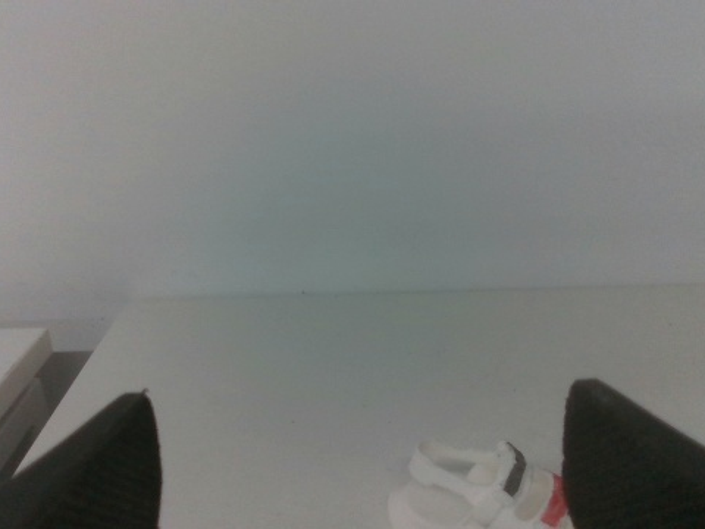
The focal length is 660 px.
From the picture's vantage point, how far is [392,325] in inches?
24.09

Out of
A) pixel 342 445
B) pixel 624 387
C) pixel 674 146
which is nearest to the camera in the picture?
pixel 342 445

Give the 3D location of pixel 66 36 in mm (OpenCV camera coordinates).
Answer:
(-245, -196, 570)

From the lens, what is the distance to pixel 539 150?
612 millimetres

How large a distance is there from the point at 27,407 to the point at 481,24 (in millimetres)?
510

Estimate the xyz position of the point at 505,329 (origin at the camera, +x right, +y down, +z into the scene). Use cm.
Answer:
(13.8, 5.9, 60.4)

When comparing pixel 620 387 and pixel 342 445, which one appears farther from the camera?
pixel 620 387

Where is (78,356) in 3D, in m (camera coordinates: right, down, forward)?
(-0.282, 0.095, 0.682)

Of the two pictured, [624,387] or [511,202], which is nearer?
[624,387]

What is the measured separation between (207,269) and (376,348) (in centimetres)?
20.0

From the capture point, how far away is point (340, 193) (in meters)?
0.630

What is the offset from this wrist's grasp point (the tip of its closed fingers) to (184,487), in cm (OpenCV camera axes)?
(-10.6, 10.7, 29.4)

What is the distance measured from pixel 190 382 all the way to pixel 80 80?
28.6cm

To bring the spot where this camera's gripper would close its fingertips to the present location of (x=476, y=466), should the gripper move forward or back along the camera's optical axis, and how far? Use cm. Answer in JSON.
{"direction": "forward", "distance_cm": 25.2}

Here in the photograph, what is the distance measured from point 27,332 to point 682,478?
641mm

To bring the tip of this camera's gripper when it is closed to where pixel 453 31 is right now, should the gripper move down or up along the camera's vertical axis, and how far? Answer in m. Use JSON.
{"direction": "up", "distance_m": 0.230}

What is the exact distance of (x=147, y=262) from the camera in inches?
25.85

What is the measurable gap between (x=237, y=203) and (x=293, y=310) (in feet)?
0.381

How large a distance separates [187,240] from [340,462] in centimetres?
30.5

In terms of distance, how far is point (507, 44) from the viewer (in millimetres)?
575

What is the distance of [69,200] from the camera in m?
0.629

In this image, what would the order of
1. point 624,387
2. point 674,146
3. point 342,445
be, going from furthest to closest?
point 674,146
point 624,387
point 342,445

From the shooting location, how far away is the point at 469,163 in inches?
24.26

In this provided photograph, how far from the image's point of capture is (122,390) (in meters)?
0.517

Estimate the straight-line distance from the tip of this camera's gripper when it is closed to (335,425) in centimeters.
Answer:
36.1

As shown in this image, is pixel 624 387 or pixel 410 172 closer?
pixel 624 387

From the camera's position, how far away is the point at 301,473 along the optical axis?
0.423m
